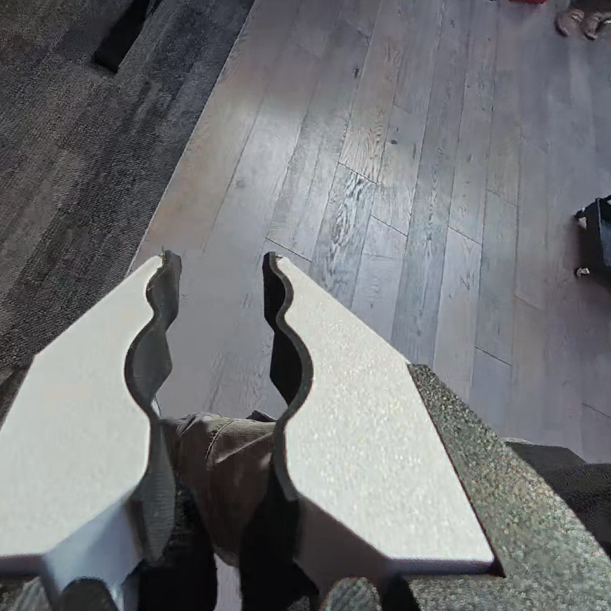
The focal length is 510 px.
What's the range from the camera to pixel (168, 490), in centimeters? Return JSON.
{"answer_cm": 8.0}

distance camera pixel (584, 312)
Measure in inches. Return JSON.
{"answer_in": 89.6}

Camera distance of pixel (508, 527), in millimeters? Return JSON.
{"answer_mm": 72}

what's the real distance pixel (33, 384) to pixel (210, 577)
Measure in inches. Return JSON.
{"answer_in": 11.3}

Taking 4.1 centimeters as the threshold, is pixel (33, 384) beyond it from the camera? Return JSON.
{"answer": true}

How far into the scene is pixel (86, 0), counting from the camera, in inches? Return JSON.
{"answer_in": 62.3}

